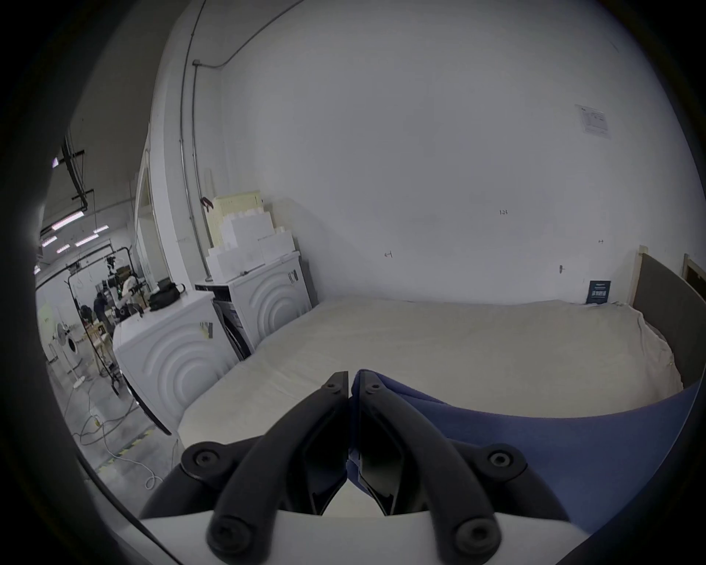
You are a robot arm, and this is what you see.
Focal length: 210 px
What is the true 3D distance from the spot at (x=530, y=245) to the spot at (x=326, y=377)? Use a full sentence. The straight-line distance between the spot at (x=530, y=245) and the spot at (x=326, y=377) is 43.3 in.
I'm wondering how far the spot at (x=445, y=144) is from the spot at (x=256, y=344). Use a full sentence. Measured in 3D, the distance from the spot at (x=256, y=344) to the spot at (x=445, y=144) is 56.5 in.
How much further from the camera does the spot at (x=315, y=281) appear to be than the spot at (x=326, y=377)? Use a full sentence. The difference in camera distance, the spot at (x=315, y=281) minus the spot at (x=326, y=377), is 34.1 in.
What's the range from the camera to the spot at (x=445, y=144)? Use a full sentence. The spot at (x=445, y=144) lies at roughly 31.4 in from the camera.
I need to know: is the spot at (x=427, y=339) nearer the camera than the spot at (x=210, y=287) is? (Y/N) Y
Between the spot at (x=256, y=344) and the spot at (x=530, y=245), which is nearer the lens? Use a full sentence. The spot at (x=530, y=245) and the spot at (x=256, y=344) differ in depth, and the closer of them is the spot at (x=530, y=245).
